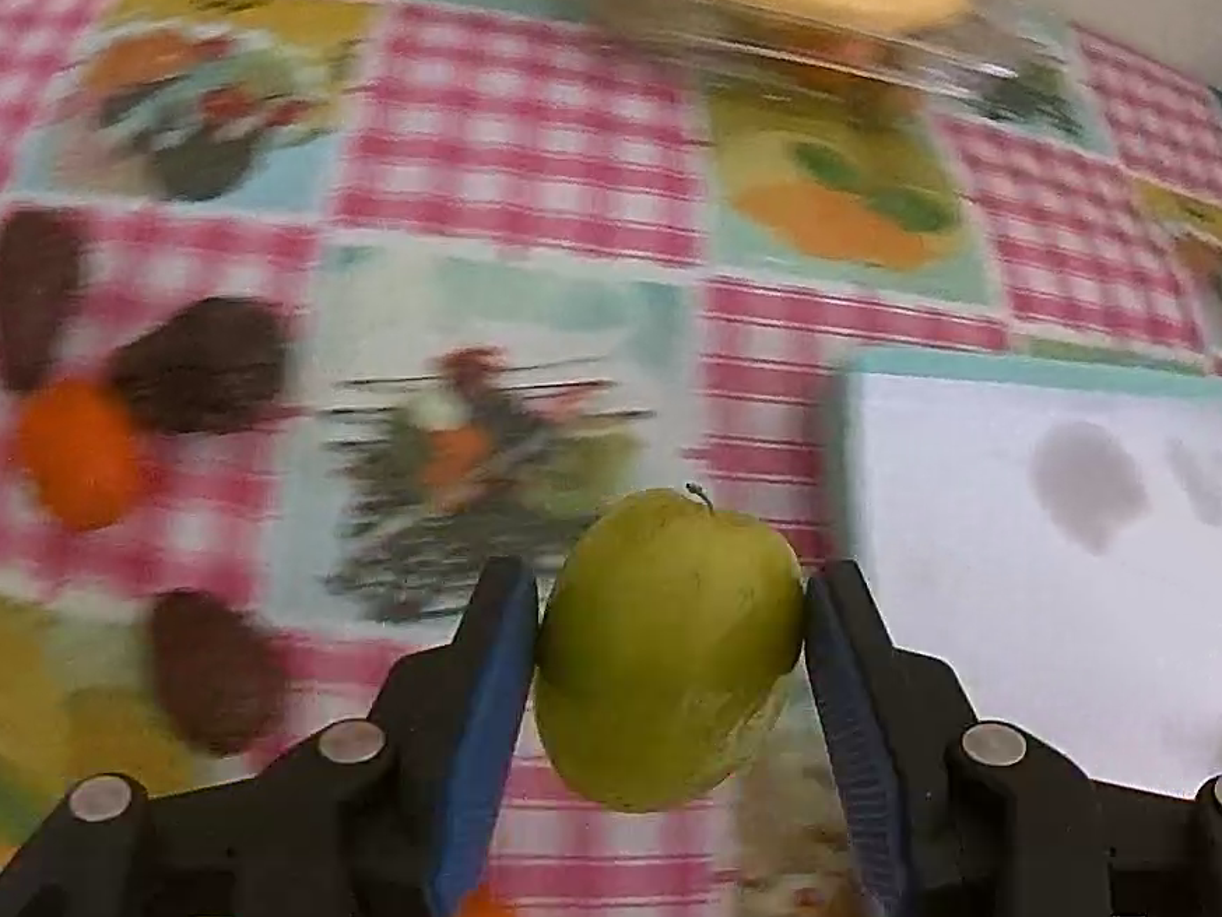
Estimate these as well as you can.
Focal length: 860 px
Q: Sorting items by how far they are from the camera, closest first, does the green apple come after the small orange fruit located at [74, 432]?
A: no
Q: A rope from the camera is just long enough to reach the green apple. Would it reach the small orange fruit located at [74, 432] too?
A: no
Q: If a person has spotted the green apple, is looking leftward in the picture the right advice for finding the small orange fruit located at [74, 432]?
A: yes
Q: Compared with panning right, does panning the camera left carry less or more chance of the small orange fruit located at [74, 432] blocking the middle of the view?
A: more
Q: If the arm swaps the places of the dark wrinkled fruit located at [207, 369] and the green apple, which way does the green apple travel in the image, left or right?
A: left
Q: Reading the picture upward from its lower edge, which comes last, the small orange fruit located at [74, 432] or the green apple?
A: the small orange fruit
